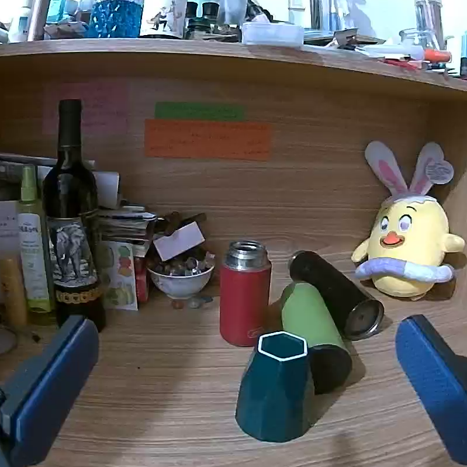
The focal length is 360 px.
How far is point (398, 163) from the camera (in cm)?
65.4
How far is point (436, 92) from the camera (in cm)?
46.0
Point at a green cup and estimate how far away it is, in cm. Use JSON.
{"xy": [304, 314], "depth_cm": 41.2}
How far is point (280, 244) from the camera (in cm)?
65.5
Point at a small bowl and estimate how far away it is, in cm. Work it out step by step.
Position in the image: (177, 288)
Endpoints: (155, 284), (207, 282)
Apparent size = √((207 - 155)² + (284 - 282)²) = 52 px
Actual size ≈ 8.1 cm
Depth = focal length · actual size / apparent size = 360 · 8.1 / 52 = 56.1 cm
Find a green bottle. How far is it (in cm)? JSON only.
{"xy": [31, 220], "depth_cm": 39.6}
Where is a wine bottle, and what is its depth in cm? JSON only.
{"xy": [71, 196], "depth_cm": 38.2}
